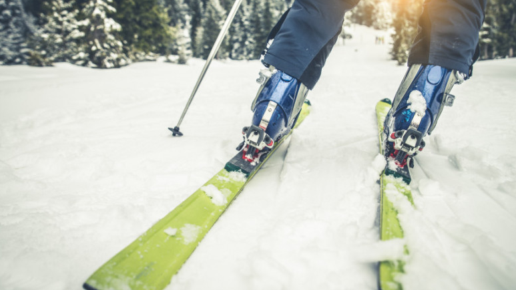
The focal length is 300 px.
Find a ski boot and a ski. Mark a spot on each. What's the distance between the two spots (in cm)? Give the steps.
Ski boot: at (417, 112), depth ≈ 96.5 cm
Ski: at (173, 237), depth ≈ 70.8 cm
Difference in the image plane ≈ 76.4 cm
Depth difference = 96.5 - 70.8 = 25.7 cm
Straight-line distance = sqrt(difference in the image plane^2 + depth difference^2) = sqrt(76.4^2 + 25.7^2) = 80.6 cm
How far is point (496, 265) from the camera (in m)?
0.631
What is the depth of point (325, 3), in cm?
98.9
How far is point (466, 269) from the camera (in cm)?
62.8
